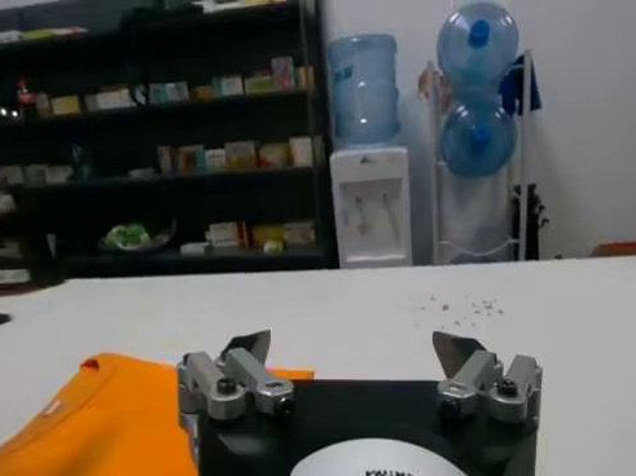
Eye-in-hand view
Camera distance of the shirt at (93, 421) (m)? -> ~0.42 meters
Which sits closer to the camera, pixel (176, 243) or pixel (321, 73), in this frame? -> pixel (321, 73)
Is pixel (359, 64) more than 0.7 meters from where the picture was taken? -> yes
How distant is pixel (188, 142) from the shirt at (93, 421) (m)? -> ~1.88 meters
